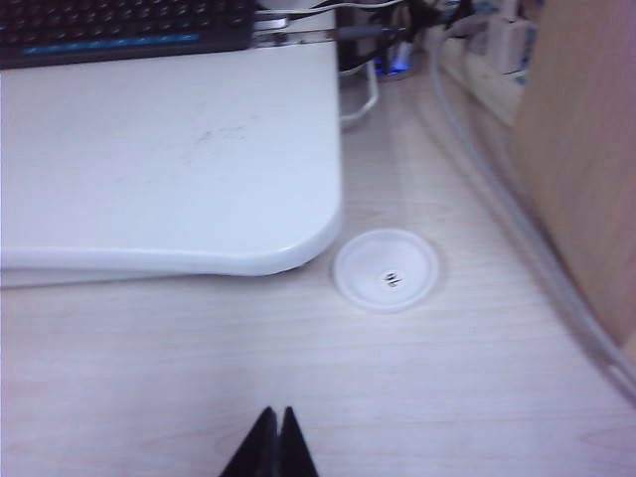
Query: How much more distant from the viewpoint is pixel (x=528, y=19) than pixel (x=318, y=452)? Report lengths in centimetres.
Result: 15.8 cm
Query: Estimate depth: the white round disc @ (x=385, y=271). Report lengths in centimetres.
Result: 30.4 cm
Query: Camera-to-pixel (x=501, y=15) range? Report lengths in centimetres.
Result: 39.1 cm
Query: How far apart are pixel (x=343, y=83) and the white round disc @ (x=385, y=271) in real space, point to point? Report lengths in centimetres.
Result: 26.3 cm
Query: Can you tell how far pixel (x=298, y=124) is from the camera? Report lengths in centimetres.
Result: 34.1 cm
